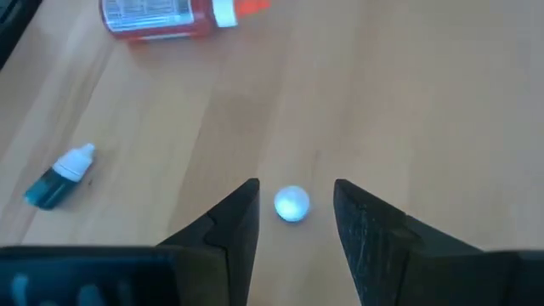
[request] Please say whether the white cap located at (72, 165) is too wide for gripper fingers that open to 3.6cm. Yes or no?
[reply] No
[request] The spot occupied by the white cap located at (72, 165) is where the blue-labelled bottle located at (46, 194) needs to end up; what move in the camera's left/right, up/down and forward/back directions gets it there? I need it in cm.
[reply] 1.2cm to the right; 1.8cm up; 0.7cm forward
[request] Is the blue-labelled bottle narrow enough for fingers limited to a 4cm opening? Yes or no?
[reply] Yes
